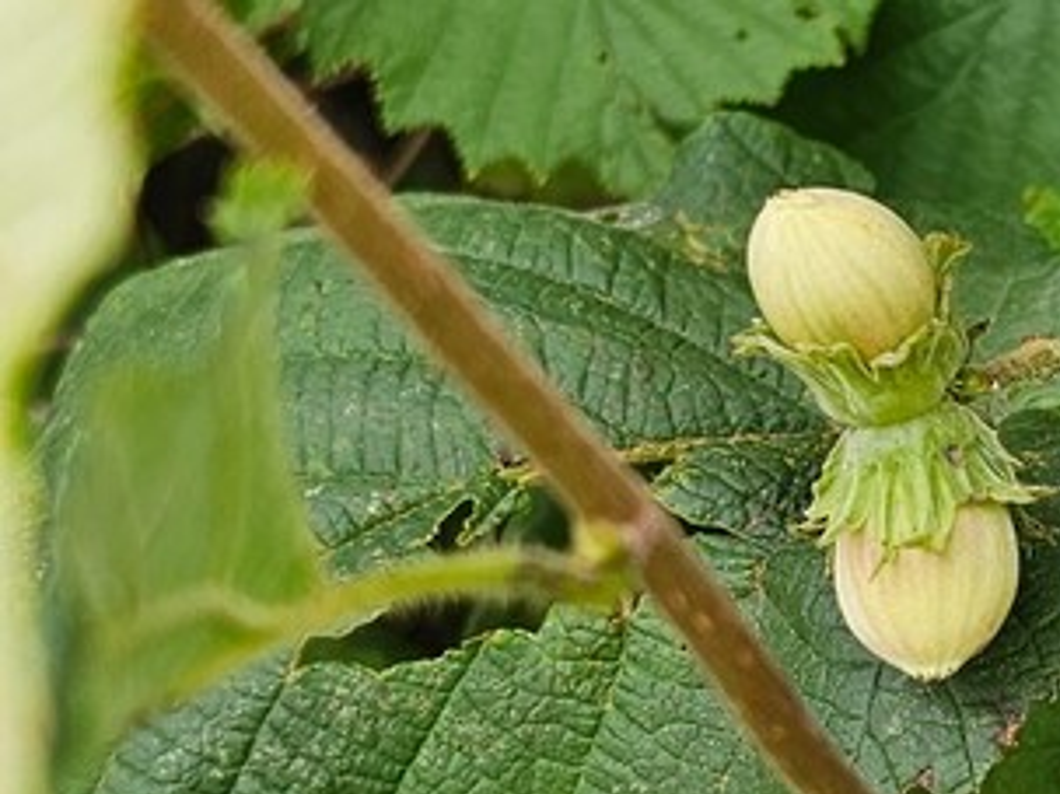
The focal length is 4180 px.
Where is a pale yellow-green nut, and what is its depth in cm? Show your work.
Pixel: (841, 271)
Endpoints: (750, 229), (932, 316)
Size in the image = √((932 - 750)² + (316 - 229)²) = 202 px
Real size ≈ 1.7 cm
Depth = focal length × real size / size in the image = 4180 × 1.7 / 202 = 35.2 cm
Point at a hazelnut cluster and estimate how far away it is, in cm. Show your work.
Pixel: (890, 424)
Endpoints: (820, 190), (960, 666)
Size in the image = √((960 - 820)² + (666 - 190)²) = 496 px
Real size ≈ 4.3 cm
Depth = focal length × real size / size in the image = 4180 × 4.3 / 496 = 36.2 cm
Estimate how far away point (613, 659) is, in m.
0.398
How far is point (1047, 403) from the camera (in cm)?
41.8
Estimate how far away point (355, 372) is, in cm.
42.2
